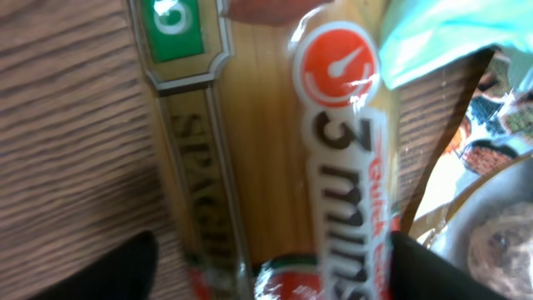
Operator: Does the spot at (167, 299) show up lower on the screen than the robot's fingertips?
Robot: yes
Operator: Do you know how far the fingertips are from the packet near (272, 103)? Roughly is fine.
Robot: around 6 cm
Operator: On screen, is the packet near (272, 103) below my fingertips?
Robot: no
